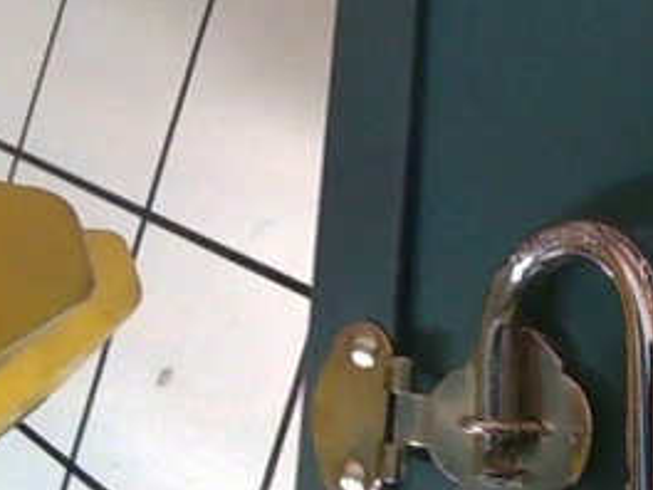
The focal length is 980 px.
Query: The point at (23, 8) and the point at (92, 483): which of them is farther from the lens?
Result: The more distant is the point at (23, 8).
Query: The point at (80, 107) and the point at (518, 181): which of them is farther from the lens?
Result: The more distant is the point at (80, 107).
Query: The point at (50, 293) and the point at (602, 241): which of them is farther from the lens?
Result: The more distant is the point at (50, 293).
